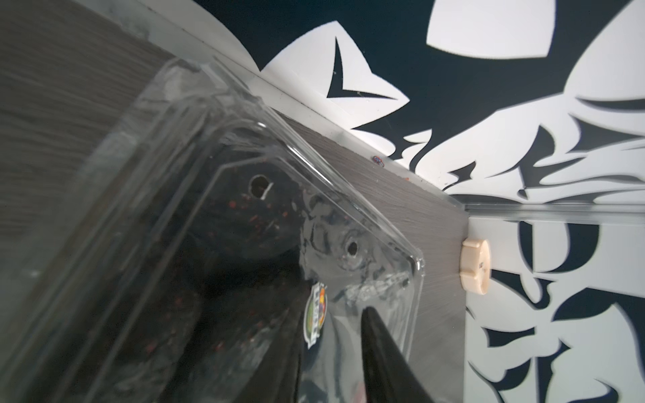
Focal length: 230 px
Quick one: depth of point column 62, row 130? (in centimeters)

10

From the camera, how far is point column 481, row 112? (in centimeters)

23

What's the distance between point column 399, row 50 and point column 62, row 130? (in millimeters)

196

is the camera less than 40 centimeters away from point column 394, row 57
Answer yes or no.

yes

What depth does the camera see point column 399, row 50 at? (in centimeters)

16

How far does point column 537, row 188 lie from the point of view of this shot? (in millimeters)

444

